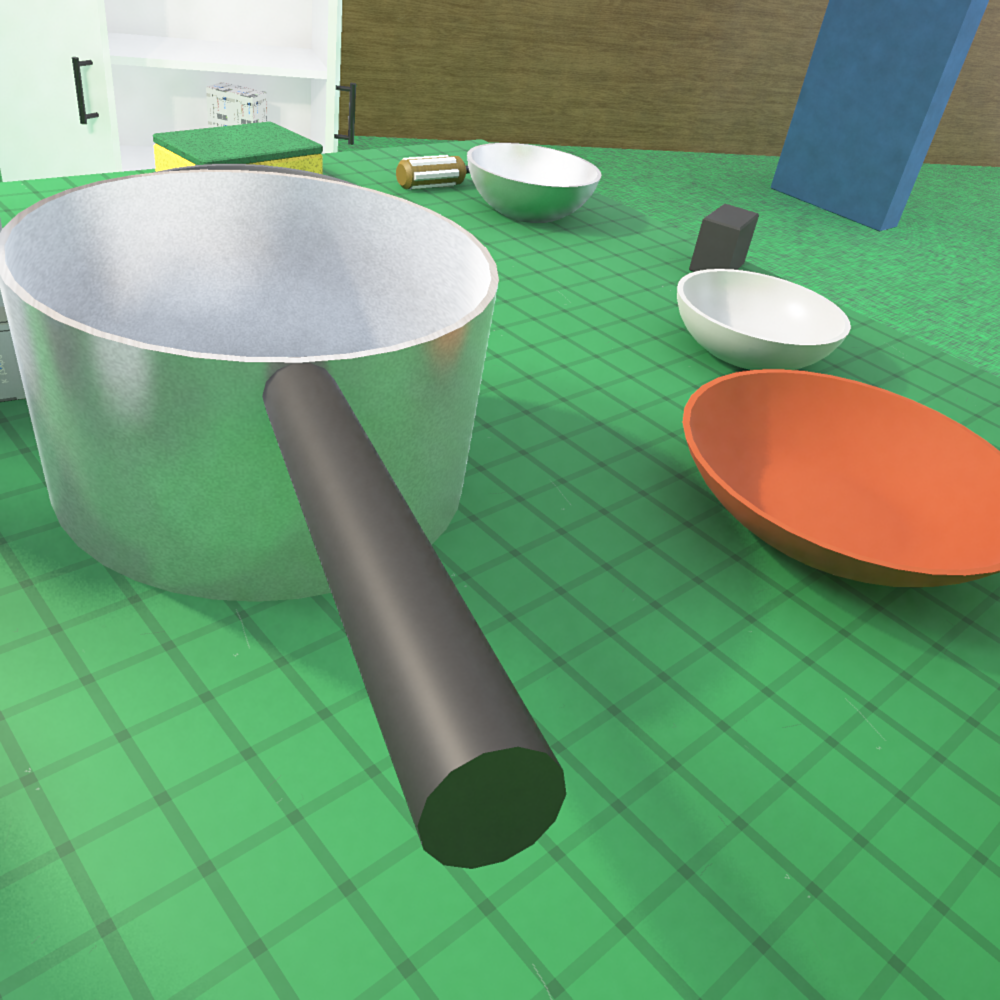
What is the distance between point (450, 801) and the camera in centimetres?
12.0

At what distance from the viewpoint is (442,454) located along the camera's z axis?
32.0cm

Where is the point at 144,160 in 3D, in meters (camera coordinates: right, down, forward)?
(-0.744, -0.711, 1.871)

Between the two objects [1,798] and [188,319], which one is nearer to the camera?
[1,798]

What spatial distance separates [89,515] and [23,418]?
0.346 feet

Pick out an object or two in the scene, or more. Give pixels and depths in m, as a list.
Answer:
- screwdriver (431, 172): 0.678 m

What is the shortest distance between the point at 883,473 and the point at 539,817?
0.351 m

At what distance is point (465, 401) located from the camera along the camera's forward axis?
32.0 centimetres

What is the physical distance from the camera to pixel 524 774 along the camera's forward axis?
0.123 m

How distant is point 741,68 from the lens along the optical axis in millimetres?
3380

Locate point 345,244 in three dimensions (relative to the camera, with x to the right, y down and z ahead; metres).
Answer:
(-0.069, -0.114, 0.399)

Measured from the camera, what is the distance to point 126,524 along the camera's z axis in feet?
0.967

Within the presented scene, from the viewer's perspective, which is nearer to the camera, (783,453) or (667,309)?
(783,453)

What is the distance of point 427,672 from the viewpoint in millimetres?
134

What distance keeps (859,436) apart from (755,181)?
10.438 feet

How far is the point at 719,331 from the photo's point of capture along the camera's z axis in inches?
19.02

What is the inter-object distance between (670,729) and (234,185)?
0.931 feet

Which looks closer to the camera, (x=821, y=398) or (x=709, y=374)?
(x=821, y=398)
